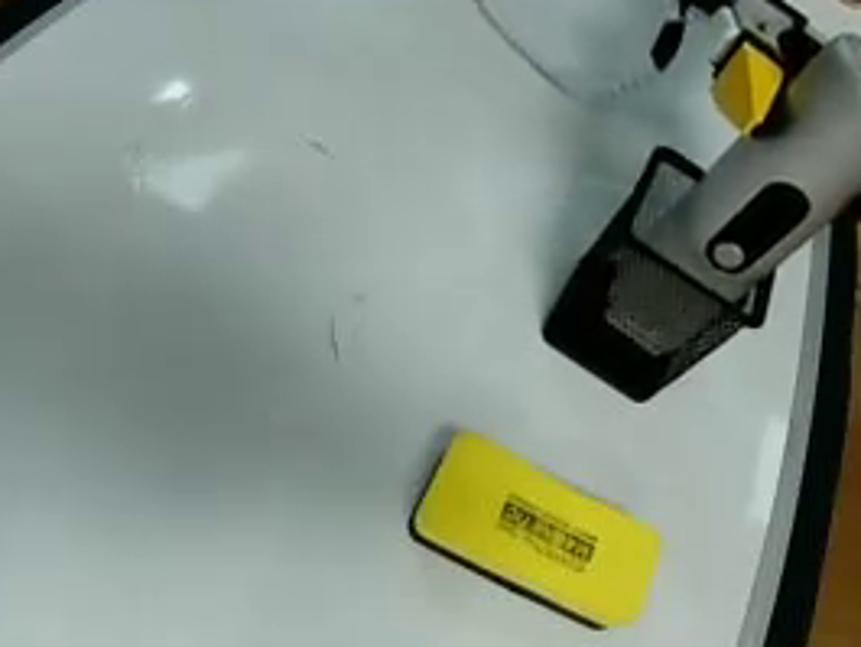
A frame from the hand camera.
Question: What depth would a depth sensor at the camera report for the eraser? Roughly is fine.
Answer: 293mm

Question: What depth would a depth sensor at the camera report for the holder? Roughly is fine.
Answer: 296mm

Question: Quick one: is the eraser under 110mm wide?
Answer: yes

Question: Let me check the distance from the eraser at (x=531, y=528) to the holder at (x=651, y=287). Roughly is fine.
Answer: 120mm

